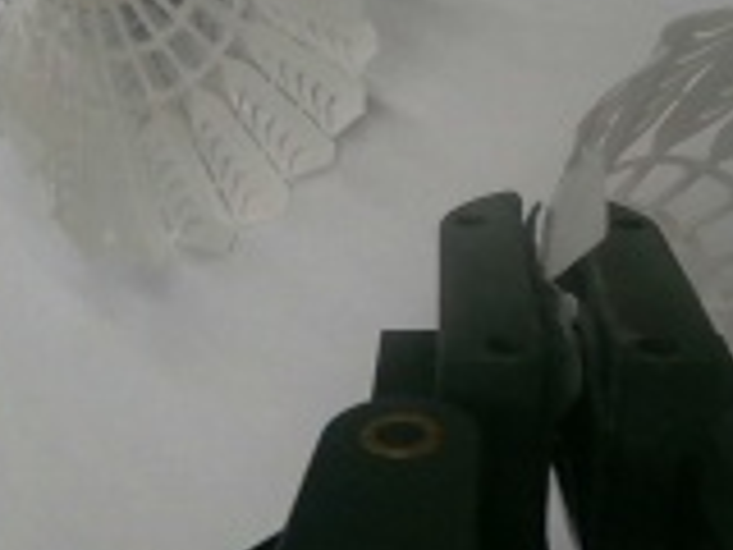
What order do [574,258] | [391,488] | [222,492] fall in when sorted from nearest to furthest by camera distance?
[391,488] → [574,258] → [222,492]

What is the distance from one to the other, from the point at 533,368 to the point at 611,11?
0.110 m

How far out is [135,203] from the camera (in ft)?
0.642

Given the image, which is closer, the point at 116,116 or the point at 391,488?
the point at 391,488

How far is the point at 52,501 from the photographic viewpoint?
0.606 ft

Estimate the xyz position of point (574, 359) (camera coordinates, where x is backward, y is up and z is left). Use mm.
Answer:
(-88, -8, -19)

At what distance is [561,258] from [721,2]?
8.9 centimetres

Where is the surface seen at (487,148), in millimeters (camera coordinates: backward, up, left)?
(-172, 22, -21)

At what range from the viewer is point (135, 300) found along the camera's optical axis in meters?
0.191

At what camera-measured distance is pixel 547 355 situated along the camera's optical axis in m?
0.083

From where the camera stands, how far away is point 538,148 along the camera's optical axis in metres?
0.169

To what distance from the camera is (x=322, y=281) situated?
177mm

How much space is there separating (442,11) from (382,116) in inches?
0.92

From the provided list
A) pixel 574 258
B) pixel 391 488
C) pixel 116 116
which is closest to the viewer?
pixel 391 488

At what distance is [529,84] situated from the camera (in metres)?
0.173

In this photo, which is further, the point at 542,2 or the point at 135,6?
the point at 135,6

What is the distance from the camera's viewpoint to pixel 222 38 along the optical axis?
19.9cm

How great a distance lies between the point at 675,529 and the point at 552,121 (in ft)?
0.340

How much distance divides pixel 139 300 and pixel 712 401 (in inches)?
5.26

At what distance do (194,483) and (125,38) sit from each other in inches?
3.54

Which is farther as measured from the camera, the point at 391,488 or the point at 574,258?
the point at 574,258

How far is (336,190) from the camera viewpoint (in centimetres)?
18.2

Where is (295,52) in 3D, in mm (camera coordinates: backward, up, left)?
(-191, 42, 13)
